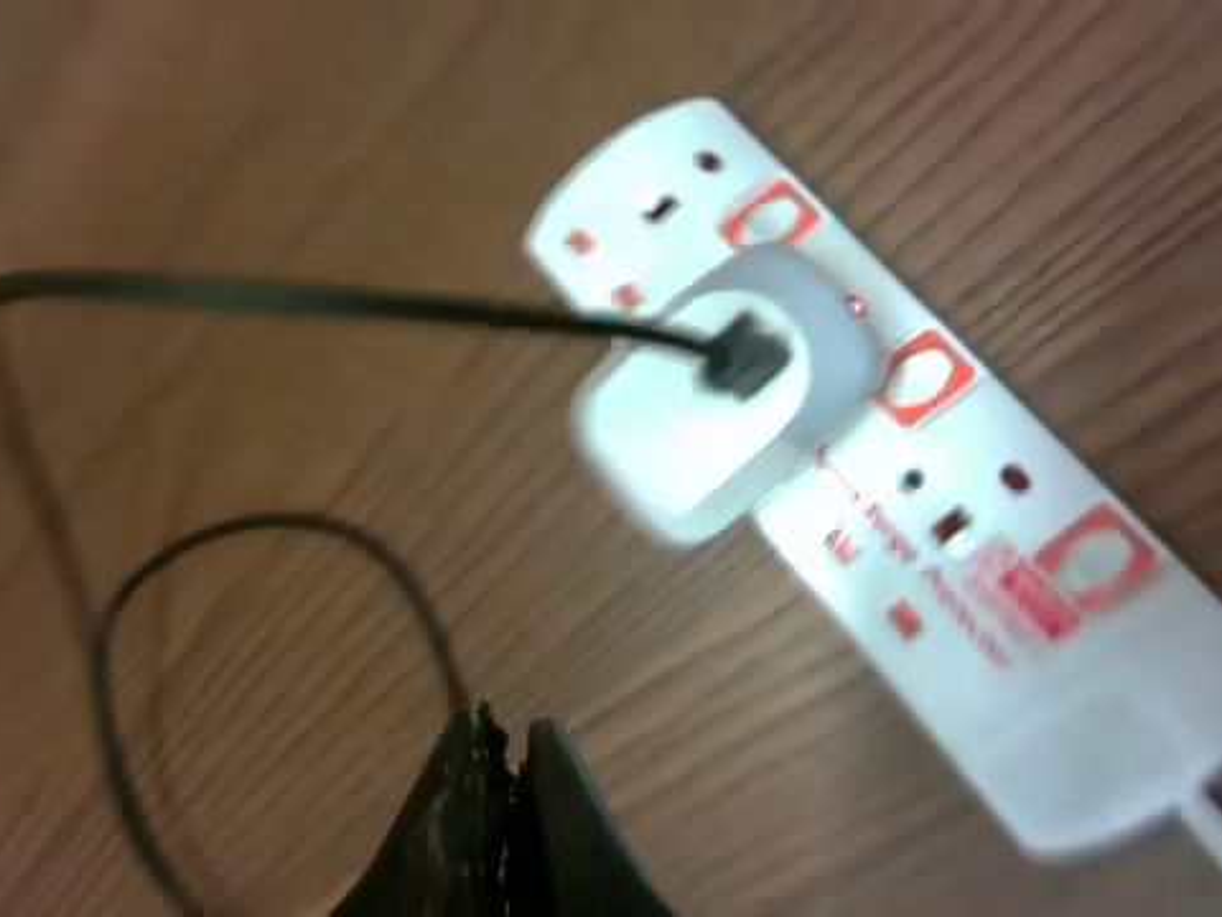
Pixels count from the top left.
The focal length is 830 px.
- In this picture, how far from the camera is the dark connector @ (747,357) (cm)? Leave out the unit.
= 17.9
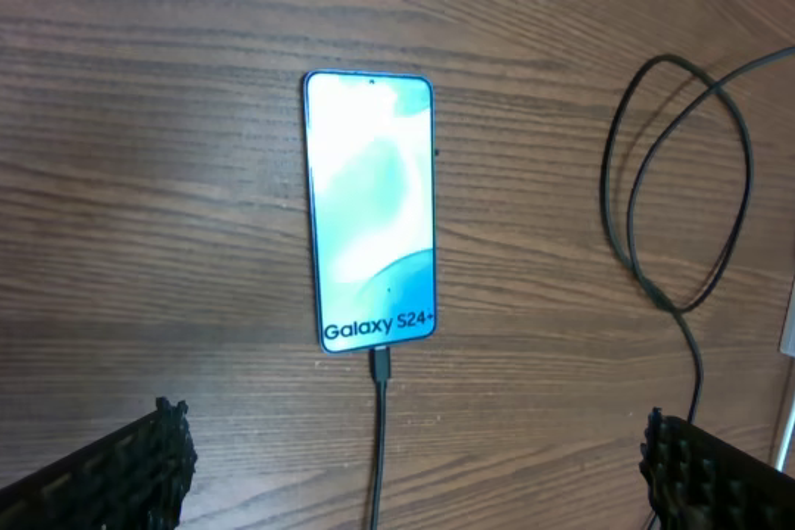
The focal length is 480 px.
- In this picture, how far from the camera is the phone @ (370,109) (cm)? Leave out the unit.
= 26.5
